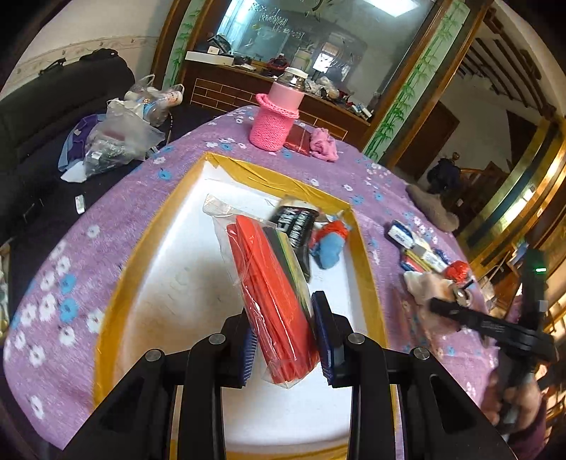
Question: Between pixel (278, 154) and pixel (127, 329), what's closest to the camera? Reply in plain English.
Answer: The closer one is pixel (127, 329).

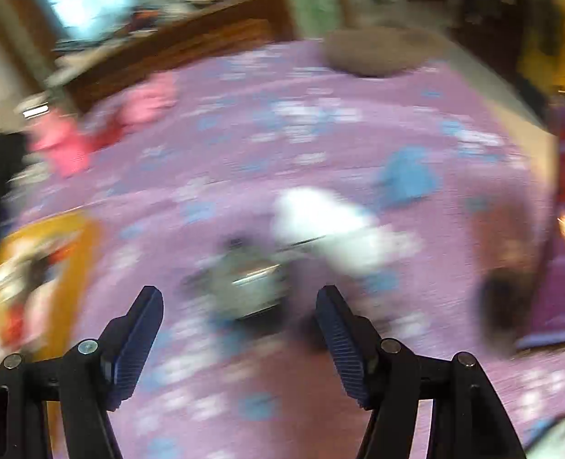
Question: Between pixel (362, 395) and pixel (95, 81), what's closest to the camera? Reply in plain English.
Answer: The closer one is pixel (362, 395).

